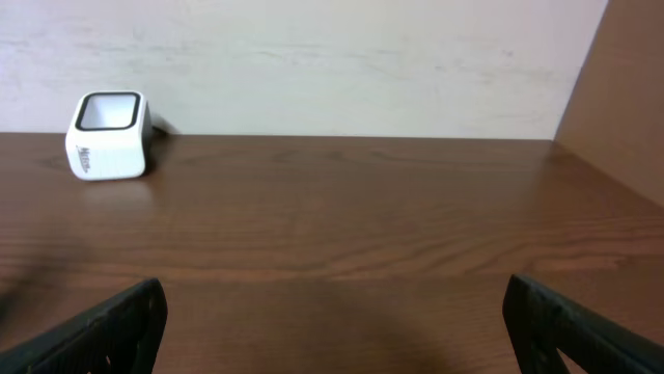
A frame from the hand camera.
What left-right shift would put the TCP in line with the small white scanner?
28.2 centimetres left
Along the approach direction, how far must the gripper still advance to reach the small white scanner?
33.2 centimetres
